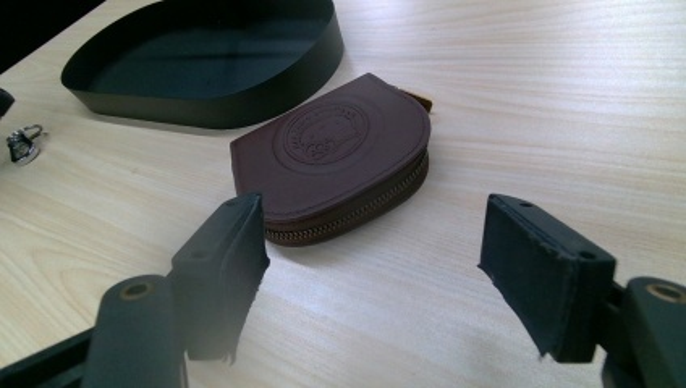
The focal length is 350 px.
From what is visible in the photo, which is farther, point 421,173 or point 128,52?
point 128,52

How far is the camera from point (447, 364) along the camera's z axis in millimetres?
135

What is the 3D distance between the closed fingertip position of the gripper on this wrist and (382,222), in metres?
0.07

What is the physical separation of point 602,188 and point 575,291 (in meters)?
0.12

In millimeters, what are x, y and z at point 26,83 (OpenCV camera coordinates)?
(-389, -136, 431)

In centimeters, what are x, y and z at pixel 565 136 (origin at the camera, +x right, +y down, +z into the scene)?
(11.7, -3.0, 18.3)

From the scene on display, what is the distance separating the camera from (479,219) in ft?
0.55

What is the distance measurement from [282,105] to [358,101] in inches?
2.88

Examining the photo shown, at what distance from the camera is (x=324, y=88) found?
0.862 ft

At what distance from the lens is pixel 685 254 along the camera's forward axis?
13.7 centimetres

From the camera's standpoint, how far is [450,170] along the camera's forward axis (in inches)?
7.45

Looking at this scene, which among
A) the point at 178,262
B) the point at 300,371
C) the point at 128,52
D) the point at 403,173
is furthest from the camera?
the point at 128,52

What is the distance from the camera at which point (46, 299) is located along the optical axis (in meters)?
0.21

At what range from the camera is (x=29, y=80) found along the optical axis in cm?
43.3

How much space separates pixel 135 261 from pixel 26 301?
0.07 meters

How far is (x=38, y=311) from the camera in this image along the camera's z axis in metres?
0.20

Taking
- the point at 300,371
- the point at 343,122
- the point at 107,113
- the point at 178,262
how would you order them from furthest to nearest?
the point at 107,113, the point at 343,122, the point at 300,371, the point at 178,262

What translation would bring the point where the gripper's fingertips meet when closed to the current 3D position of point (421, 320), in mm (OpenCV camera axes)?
(24, 47, 35)

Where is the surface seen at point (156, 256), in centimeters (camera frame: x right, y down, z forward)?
(-10.9, 3.7, 20.5)

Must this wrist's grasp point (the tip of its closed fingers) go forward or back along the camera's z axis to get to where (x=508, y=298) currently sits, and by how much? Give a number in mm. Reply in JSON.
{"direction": "back", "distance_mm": 23}

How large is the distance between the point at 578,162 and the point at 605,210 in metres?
0.03

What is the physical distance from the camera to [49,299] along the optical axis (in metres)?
0.20

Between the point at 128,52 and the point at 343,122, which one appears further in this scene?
the point at 128,52

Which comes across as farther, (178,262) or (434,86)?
(434,86)

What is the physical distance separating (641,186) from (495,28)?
0.503ft

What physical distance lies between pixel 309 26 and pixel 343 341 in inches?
10.87

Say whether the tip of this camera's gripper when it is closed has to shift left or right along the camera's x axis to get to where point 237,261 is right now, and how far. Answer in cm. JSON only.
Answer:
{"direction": "left", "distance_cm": 3.2}
